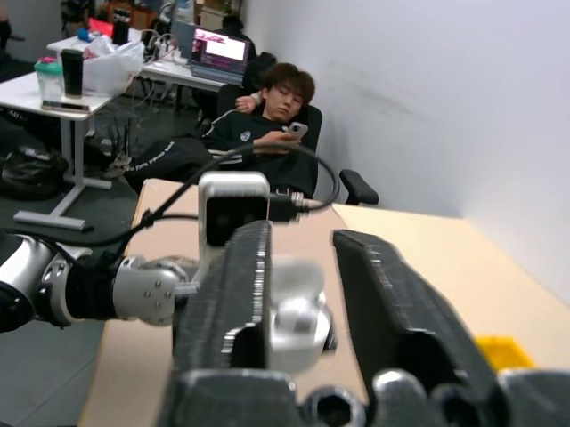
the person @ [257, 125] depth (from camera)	1449 mm
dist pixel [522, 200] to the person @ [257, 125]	986 mm
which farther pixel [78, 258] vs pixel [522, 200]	pixel [522, 200]
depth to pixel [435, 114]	1006 mm
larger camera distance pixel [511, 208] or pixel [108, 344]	pixel [511, 208]
